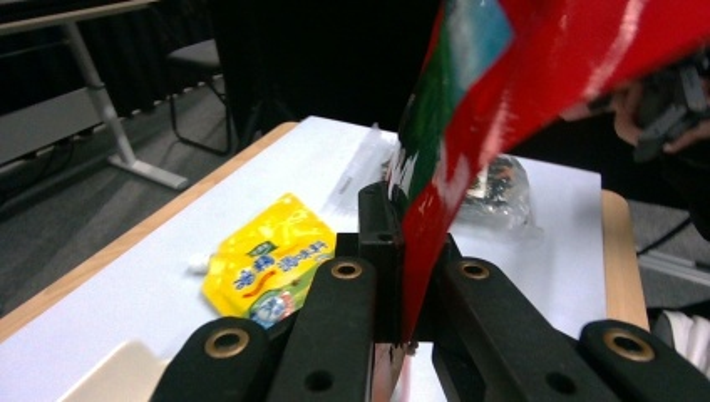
Please tell me whether the surface at x=367, y=371 or the surface at x=640, y=205 is farther from the camera.
surface at x=640, y=205
From the camera, how far is the surface at x=267, y=113? In feet, please. Just the number.
5.3
Which is the more distant of the surface at x=327, y=39 and the surface at x=168, y=342?
surface at x=327, y=39
What is the true 3D distance from the surface at x=118, y=44 to the surface at x=267, y=113? In feet, please. Just the number.
3.4
